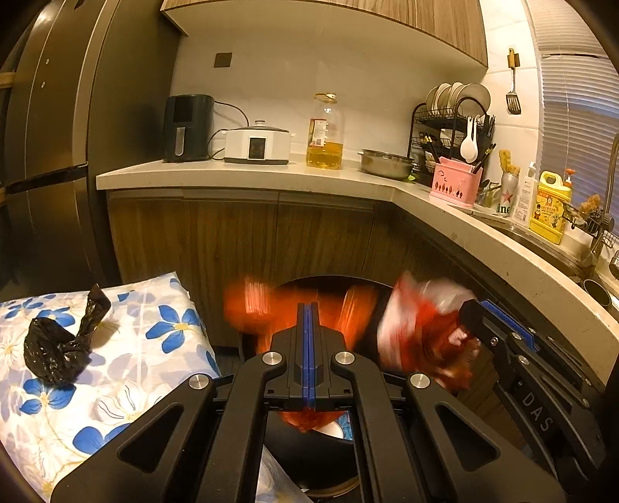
Prompt: Point to a steel bowl.
Response: (x=387, y=162)

Prompt: Where in the image can you see a blue-flowered cloth?
Response: (x=147, y=348)

Prompt: Compute the depth of the L-shaped counter near (x=270, y=175) in camera coordinates. I need it in mm.
Response: The depth is 623 millimetres.

Prompt: Locate the air fryer with one point.
Response: (x=188, y=127)

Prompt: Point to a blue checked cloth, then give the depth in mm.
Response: I can't tell, because I don't see any blue checked cloth.

